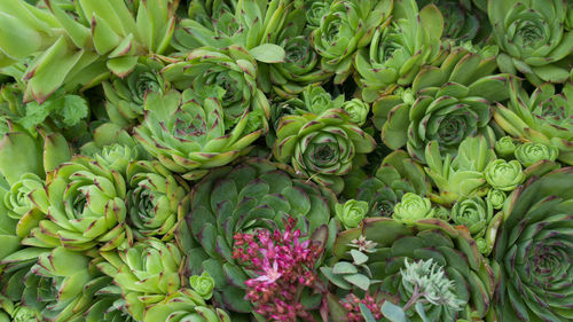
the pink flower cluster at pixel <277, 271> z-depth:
45.8 centimetres.
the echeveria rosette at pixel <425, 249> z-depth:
47.4 centimetres.
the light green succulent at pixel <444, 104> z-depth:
50.3 centimetres.
